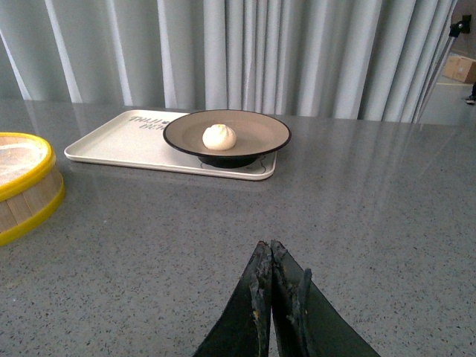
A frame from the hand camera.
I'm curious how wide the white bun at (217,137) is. 5.7 cm
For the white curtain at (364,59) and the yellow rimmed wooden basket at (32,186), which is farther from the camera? the white curtain
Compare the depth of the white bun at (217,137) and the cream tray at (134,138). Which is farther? the cream tray
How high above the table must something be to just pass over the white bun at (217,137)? 6.0 cm
